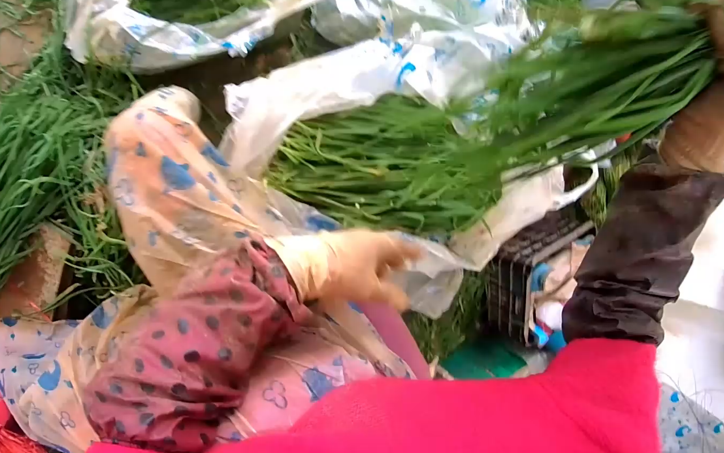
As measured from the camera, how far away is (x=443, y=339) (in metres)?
1.090

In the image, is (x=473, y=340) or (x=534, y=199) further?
(x=473, y=340)

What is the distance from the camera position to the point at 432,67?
47.1cm

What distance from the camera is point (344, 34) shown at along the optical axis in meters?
0.644

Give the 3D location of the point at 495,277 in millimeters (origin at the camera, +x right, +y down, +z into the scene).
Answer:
(446, 177, 1021)

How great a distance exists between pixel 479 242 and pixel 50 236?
79.4 centimetres

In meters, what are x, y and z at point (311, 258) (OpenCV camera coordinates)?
(-0.039, 0.025, 0.254)

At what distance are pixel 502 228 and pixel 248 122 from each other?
439mm

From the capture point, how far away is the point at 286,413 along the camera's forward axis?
0.242 metres

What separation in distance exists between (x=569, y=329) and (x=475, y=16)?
0.578 meters

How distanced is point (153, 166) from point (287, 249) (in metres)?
0.164

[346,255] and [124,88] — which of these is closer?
[346,255]

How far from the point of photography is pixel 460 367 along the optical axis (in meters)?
1.045

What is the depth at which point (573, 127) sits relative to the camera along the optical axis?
191 mm

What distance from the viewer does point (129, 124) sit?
10.22 inches

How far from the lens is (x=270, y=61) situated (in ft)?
2.438

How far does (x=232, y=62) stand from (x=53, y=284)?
25.94 inches

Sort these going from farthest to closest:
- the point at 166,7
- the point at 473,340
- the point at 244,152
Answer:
the point at 473,340 > the point at 166,7 > the point at 244,152

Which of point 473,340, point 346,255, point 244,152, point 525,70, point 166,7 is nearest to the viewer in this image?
point 525,70

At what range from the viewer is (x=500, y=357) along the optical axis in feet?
3.253

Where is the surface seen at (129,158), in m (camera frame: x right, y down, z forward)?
(-0.232, -0.063, 0.262)

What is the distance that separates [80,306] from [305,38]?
81.7 cm
